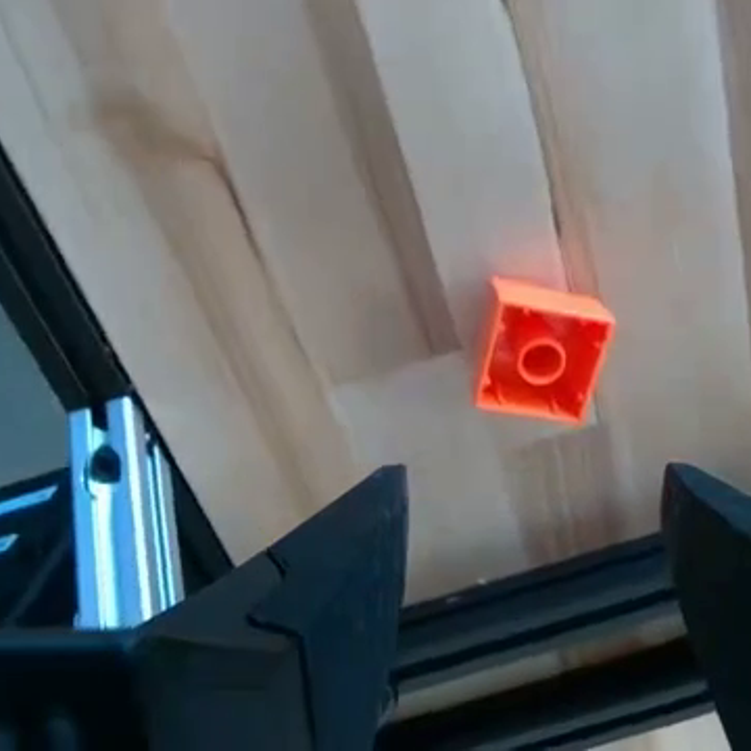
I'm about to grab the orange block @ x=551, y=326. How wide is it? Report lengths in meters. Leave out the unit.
0.032
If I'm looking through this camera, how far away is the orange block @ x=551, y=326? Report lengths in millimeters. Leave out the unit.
187
